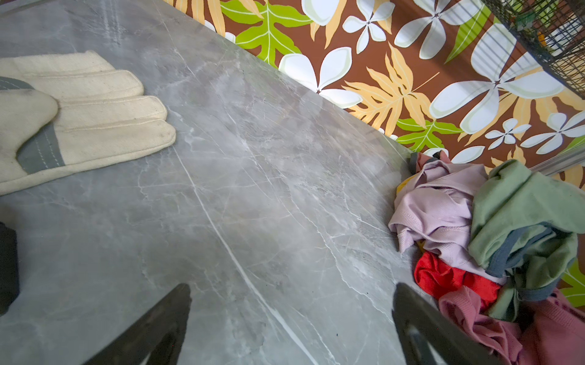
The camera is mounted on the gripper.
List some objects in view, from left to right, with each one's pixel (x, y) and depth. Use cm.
- light purple cloth: [434, 206], 31.8 cm
- red cloth: [435, 277], 32.6 cm
- pink cloth: [462, 306], 28.8 cm

